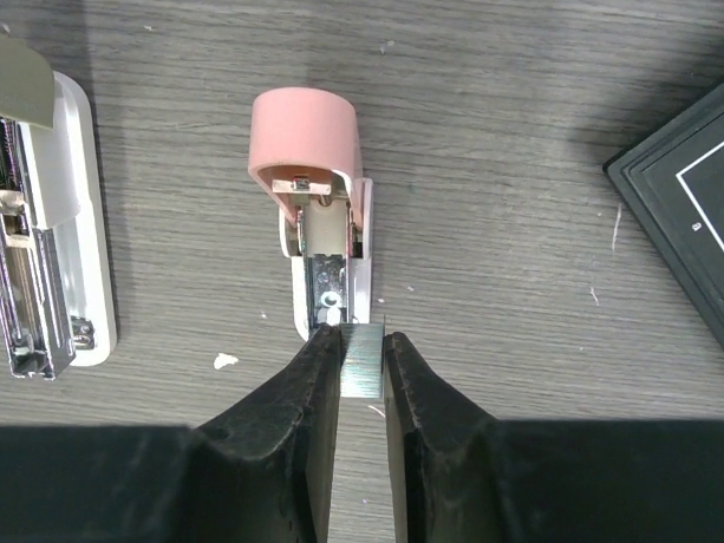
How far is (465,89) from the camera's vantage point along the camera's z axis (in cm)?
15.8

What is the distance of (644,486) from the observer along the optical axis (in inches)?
1.21

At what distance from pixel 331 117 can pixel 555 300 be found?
12.1cm

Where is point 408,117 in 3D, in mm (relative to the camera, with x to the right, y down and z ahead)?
(15, -49, 163)

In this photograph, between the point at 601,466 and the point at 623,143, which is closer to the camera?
the point at 601,466

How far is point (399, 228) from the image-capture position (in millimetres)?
177

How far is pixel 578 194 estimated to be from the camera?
0.556 ft

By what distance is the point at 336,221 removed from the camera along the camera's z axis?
5.99 inches

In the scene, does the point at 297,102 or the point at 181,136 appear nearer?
the point at 297,102

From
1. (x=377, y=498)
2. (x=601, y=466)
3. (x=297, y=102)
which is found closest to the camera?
(x=601, y=466)

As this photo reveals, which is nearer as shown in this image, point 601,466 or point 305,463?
point 601,466

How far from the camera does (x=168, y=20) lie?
155 mm

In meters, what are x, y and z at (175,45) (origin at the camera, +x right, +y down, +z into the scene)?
(-0.057, -0.069, 0.158)

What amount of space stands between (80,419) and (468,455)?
22.5 centimetres

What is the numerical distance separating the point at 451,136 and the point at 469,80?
17 millimetres

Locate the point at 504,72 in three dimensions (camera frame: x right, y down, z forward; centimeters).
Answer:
(4.4, -6.1, 15.6)

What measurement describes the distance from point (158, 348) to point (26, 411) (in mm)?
72

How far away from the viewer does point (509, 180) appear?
16.9cm

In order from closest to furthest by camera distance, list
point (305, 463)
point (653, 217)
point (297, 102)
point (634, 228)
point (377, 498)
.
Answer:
1. point (305, 463)
2. point (297, 102)
3. point (653, 217)
4. point (634, 228)
5. point (377, 498)

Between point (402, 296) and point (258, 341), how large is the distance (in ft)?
0.19

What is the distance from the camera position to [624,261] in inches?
7.00

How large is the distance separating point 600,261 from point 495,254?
3.7 centimetres

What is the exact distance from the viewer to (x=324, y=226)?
0.15 meters
